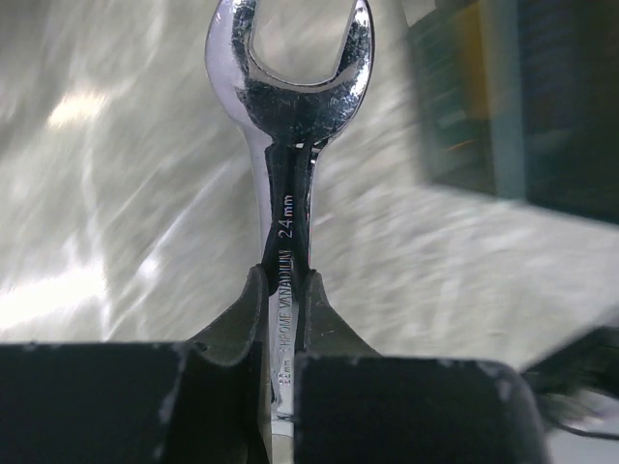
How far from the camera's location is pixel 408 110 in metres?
0.283

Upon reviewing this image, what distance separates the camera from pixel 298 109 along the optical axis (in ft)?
0.384

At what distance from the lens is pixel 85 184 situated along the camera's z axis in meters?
0.210

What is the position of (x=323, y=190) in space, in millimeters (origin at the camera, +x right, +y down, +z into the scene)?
(11, -31, 272)

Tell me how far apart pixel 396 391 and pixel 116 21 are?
0.234 meters

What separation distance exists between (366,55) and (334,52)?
0.152 meters

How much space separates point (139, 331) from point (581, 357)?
51.5cm

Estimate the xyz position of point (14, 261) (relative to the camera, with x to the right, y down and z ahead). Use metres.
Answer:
(-0.161, 0.015, 0.205)

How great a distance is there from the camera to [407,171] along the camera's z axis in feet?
0.978

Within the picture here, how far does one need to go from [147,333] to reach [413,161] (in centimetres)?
23.0

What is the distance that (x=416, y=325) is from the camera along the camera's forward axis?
1.137 feet

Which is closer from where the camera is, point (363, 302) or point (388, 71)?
point (388, 71)

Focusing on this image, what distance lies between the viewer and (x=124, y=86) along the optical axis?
0.676 feet

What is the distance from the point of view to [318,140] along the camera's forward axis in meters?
0.121

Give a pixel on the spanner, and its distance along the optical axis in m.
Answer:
[290, 98], 0.116 m

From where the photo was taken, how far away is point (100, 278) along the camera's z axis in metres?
0.226

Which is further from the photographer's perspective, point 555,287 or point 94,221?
point 555,287

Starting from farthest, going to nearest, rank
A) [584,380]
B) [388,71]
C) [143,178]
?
[584,380]
[388,71]
[143,178]
